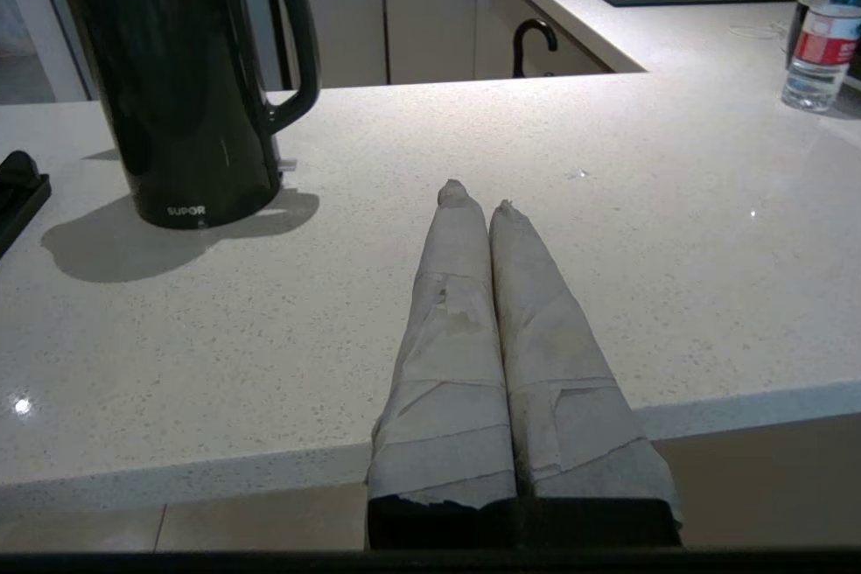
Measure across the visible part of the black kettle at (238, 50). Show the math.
Real size ≈ 18.7 cm
Edges: (100, 101), (313, 23)
Size in the image = √((313 - 100)² + (101 - 23)²) = 227 px
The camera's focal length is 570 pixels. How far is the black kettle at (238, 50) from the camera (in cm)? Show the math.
Distance from the camera = focal length × real size / size in the image = 570 × 18.7 / 227 = 47.0 cm
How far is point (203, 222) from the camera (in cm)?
51.5
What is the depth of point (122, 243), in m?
0.495
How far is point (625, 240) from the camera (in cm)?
49.8
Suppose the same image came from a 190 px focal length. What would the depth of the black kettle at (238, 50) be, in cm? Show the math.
Distance from the camera = focal length × real size / size in the image = 190 × 18.7 / 227 = 15.7 cm
